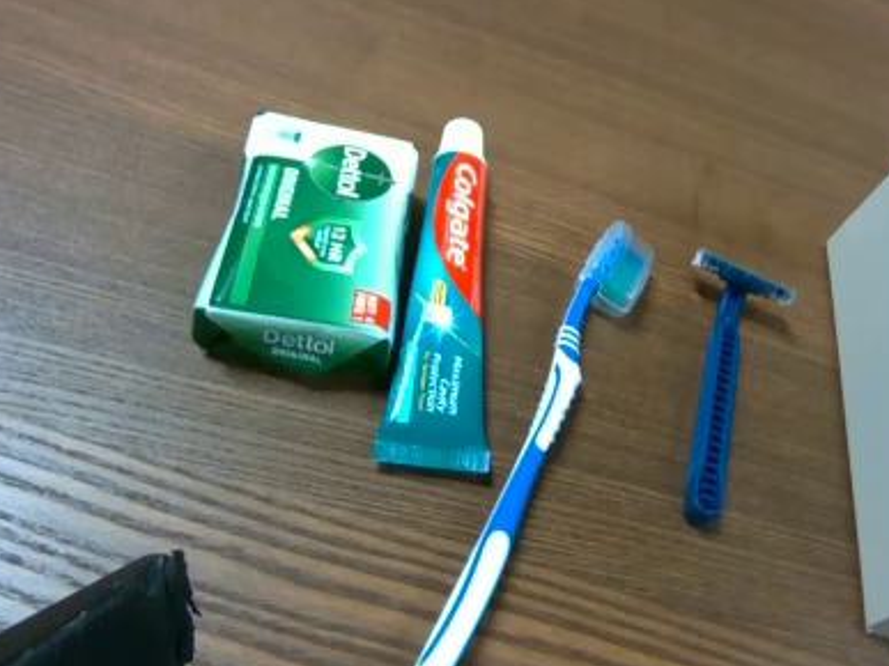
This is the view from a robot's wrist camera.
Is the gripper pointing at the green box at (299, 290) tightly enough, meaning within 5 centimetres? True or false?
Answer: False.
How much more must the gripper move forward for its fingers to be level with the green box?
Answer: Something like 12.8 centimetres.
